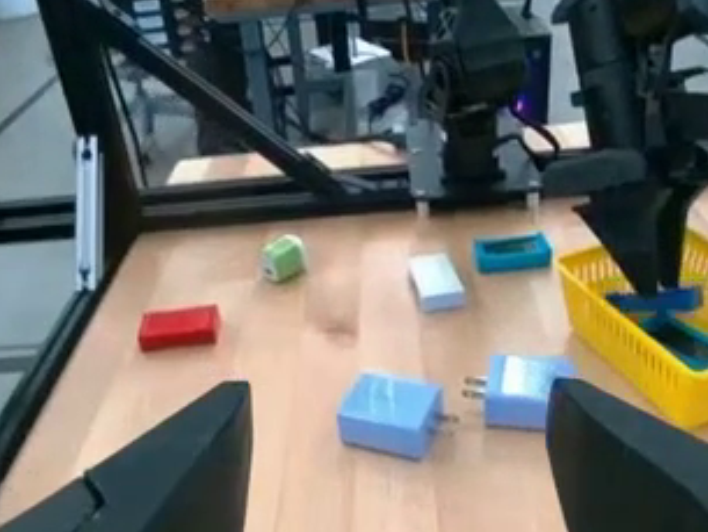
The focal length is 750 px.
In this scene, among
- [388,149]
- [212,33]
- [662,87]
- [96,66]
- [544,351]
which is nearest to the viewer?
[662,87]

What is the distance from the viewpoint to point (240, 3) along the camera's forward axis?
1.907 m

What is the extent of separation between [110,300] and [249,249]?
0.456ft

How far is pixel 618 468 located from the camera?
85 mm

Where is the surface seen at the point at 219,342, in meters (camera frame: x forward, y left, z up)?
(0.600, 0.108, -0.061)

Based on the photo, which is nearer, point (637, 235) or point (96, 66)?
point (637, 235)

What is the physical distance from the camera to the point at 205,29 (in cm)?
206.0

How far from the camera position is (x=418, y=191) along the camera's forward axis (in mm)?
748

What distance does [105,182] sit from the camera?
743 millimetres

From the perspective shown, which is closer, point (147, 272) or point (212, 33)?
point (147, 272)

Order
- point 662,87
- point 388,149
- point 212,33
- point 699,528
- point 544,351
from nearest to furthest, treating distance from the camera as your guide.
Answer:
point 699,528 < point 662,87 < point 544,351 < point 388,149 < point 212,33

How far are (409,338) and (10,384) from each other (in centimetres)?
168.7

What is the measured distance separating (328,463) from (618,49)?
32.2cm

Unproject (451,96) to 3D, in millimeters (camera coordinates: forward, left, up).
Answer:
(707, -90, 157)

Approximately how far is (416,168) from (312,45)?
296.1 centimetres

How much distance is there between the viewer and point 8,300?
2.362 metres

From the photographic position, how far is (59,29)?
2.228 feet

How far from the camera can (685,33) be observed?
0.446 m

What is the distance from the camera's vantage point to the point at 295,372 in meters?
0.557

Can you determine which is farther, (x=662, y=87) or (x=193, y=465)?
(x=662, y=87)

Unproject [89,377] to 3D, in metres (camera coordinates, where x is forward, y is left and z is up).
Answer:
(0.578, 0.206, -0.086)

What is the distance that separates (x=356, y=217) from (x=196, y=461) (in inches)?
27.21

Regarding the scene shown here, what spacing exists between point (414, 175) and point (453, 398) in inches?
12.40
